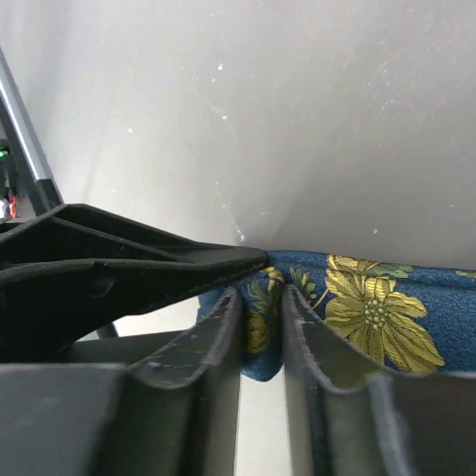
Distance from the end of the fingers to the blue floral fabric at pixel [419, 319], please. Answer: 6.1 cm.
